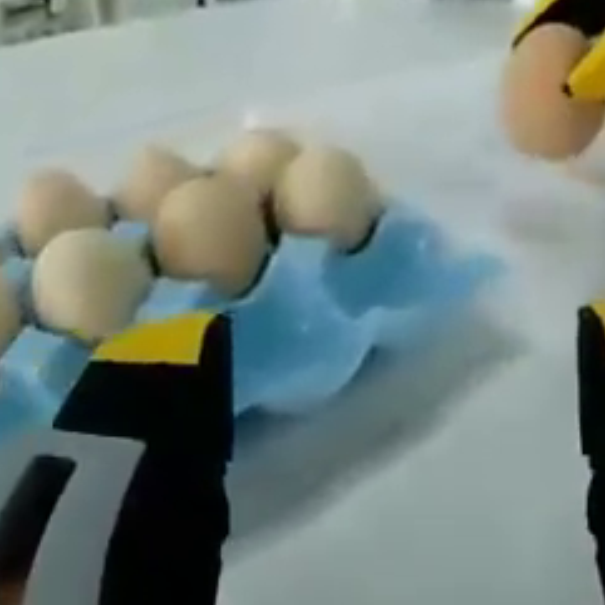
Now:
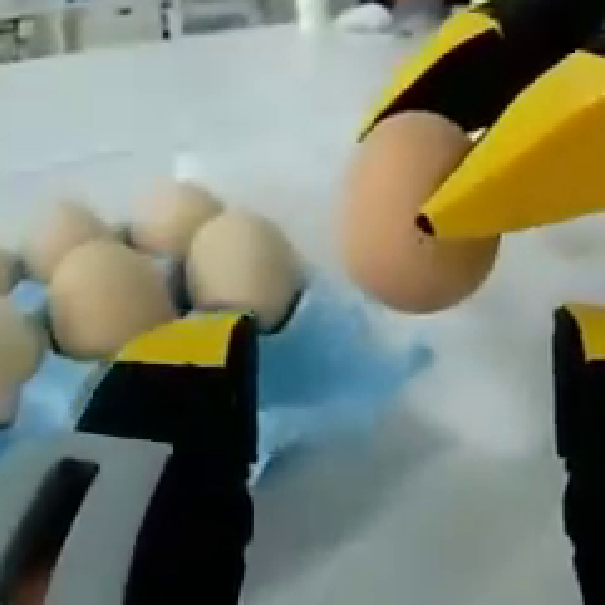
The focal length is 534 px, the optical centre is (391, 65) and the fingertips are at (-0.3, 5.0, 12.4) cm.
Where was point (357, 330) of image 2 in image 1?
[427, 248]
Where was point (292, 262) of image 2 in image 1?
[370, 191]
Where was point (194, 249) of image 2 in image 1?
[280, 183]
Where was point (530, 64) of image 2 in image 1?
out of view
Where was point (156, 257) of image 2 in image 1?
[247, 191]
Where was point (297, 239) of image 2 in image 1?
[373, 171]
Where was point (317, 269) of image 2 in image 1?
[393, 196]
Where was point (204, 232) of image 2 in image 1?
[288, 168]
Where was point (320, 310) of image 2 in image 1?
[395, 231]
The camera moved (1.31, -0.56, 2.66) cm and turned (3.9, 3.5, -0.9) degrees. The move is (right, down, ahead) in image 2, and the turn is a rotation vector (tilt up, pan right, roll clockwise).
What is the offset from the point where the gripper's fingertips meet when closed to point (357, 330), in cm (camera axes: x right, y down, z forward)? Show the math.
Match in image 1: (427, 248)
Lens distortion: too large to triangulate
Depth by eye ≈ 15.4 cm
Right of the camera ≈ -1.1 cm
Down from the camera ≈ 8.4 cm
From the fingertips = (right, down, depth) − fingertips = (-1.1, 8.4, 15.4) − (-0.3, 5.0, 12.4) = (-0.8, 3.4, 3.0) cm
Between the fingers? no
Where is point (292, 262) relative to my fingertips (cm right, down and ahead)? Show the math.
Match in image 1: (370, 191)
Lens distortion: too large to triangulate
Depth by eye ≈ 17.6 cm
Right of the camera ≈ -3.5 cm
Down from the camera ≈ 6.9 cm
From the fingertips = (right, down, depth) − fingertips = (-3.5, 6.9, 17.6) − (-0.3, 5.0, 12.4) = (-3.2, 1.9, 5.2) cm
Between the fingers? no
